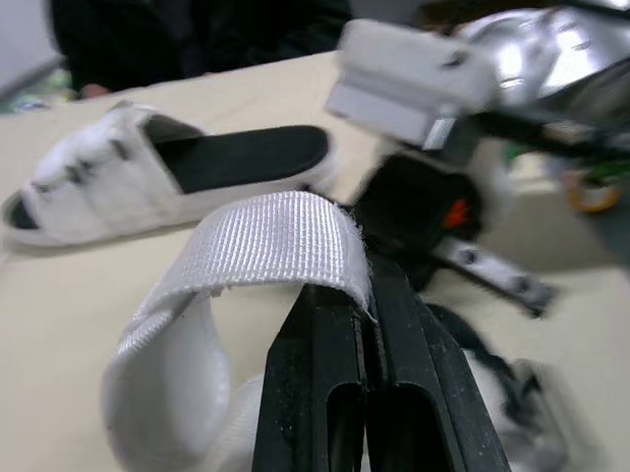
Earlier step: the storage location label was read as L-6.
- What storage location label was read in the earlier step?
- L-6
- Estimate the real-world distance between pixel 394,283 and the white woven strap located at 277,229.
- 25 mm
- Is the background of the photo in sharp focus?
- No, the background is noticeably blurred.
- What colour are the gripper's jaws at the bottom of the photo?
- Black
- How far away does pixel 381,278 sit from the point where this was shot?
- 80 mm
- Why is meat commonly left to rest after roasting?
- Resting allows the juices to redistribute, so that less liquid is lost when the meat is carved.
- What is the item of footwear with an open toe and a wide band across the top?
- It is a slide sandal.
- please estimate depth for the white woven strap located at 277,229
- 72 mm
